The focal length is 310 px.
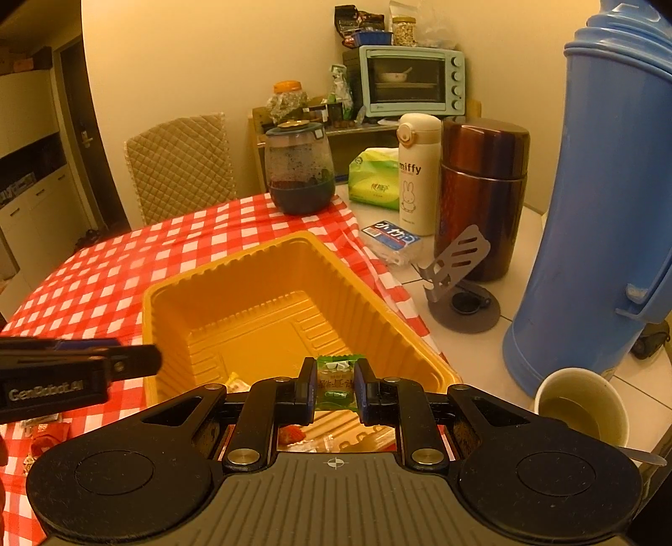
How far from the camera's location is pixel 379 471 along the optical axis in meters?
0.05

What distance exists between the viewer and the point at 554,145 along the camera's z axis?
731 millimetres

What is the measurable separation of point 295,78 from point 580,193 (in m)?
1.34

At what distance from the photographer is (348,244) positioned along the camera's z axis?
44.7cm

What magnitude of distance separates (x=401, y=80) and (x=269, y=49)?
0.58 meters

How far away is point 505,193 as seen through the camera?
0.30m

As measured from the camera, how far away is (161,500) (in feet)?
0.13

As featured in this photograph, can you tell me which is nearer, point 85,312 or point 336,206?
point 85,312

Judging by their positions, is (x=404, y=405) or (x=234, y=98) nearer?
(x=404, y=405)

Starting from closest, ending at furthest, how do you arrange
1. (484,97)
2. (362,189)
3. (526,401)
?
(526,401)
(362,189)
(484,97)

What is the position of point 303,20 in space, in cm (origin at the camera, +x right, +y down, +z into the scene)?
(-13.9, -116.4, 97.9)

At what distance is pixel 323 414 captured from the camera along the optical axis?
0.834 feet

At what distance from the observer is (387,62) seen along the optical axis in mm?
938

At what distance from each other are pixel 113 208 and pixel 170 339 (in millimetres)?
3241

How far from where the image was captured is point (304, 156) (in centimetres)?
49.2

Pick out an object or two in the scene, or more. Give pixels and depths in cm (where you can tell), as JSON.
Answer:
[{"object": "brown metal canister", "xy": [479, 189], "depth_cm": 31.0}, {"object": "tall blue plastic flask", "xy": [609, 202]}, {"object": "green-wrapped sweet", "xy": [336, 384], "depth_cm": 12.5}, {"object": "paper cup", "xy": [584, 403], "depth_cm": 18.1}]

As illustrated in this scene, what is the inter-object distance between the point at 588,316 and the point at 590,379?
0.162 feet

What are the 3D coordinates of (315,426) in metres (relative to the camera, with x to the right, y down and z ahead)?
(-0.016, 0.114, 0.245)
